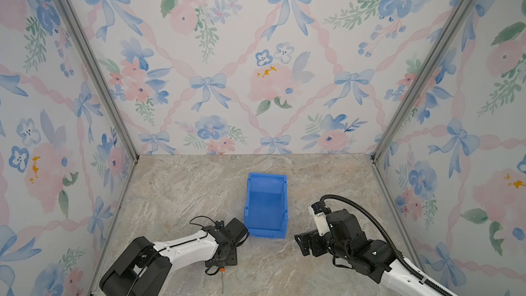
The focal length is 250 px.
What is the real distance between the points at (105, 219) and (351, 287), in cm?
95.3
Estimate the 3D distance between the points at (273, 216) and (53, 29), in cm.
95.3
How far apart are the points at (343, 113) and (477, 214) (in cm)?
57.3
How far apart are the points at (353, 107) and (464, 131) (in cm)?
38.5
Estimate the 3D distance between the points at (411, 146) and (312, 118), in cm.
40.9
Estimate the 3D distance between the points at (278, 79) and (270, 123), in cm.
20.3
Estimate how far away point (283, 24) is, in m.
0.826
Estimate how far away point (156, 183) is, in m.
1.127
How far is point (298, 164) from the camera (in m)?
1.197
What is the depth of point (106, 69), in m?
0.922
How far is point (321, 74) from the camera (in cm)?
94.6
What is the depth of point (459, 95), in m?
0.795
